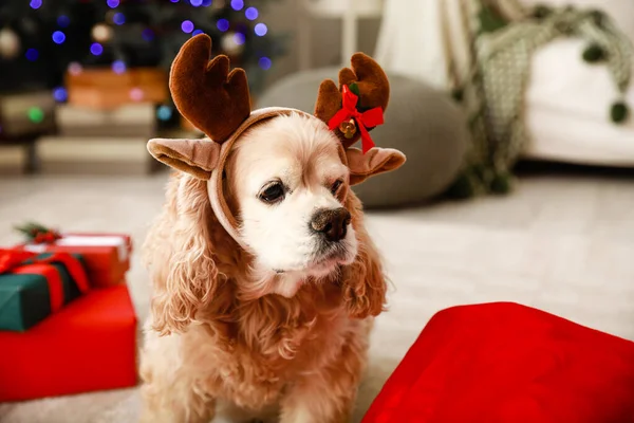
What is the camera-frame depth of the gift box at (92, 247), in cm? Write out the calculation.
Edge pixels: (23, 247), (132, 247)
Real size parallel to the image plane ≈ 24.5 cm
Size in the image = 132 - 23 = 109 px
Focal length ≈ 650 px
Depth = focal length · real size / size in the image = 650 · 24.5 / 109 = 146.1 cm
